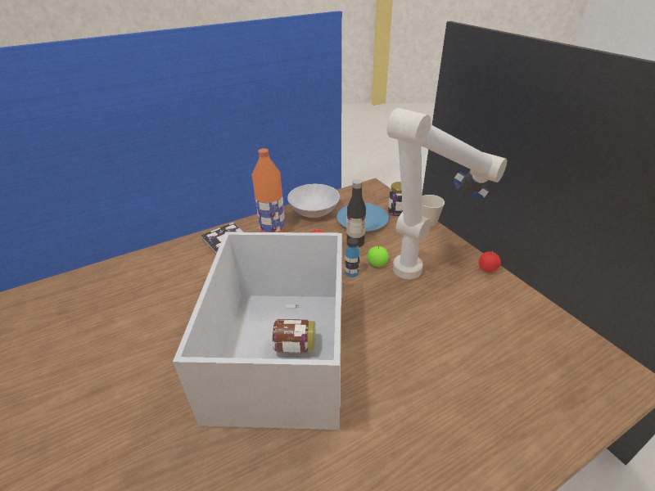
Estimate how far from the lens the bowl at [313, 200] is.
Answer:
156.6 centimeters
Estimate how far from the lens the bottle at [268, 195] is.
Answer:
126.8 centimeters
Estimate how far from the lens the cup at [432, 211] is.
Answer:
138.4 centimeters
